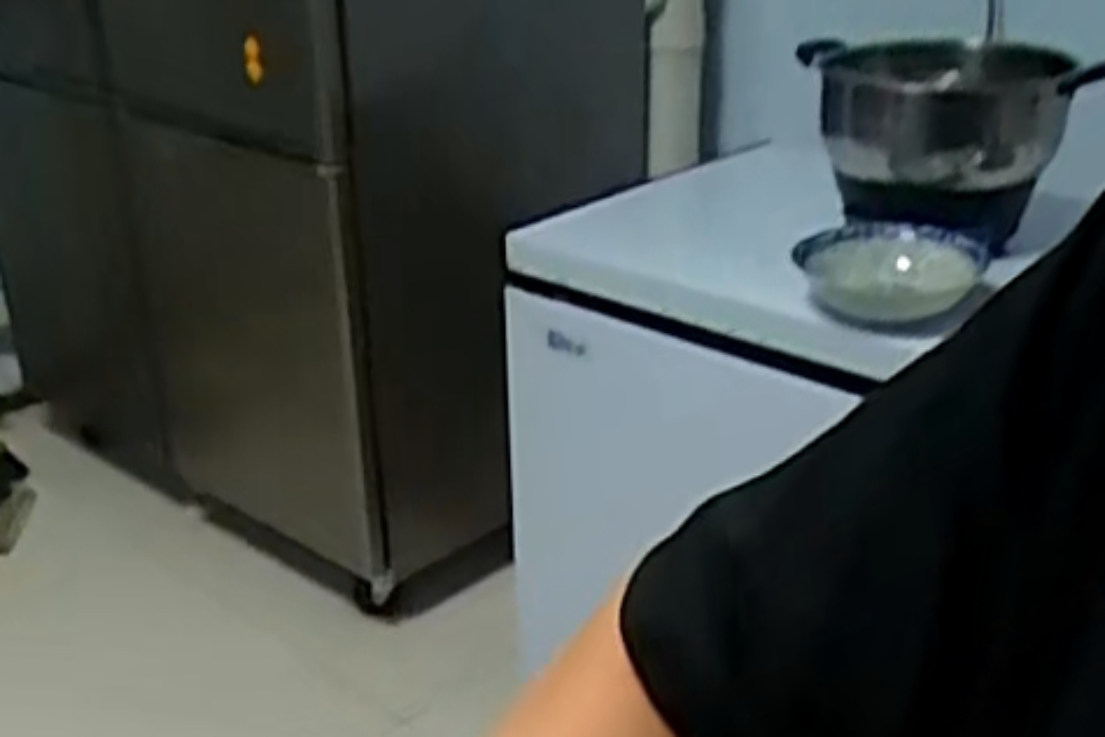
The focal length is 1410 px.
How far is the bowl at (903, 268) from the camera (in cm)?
168.9
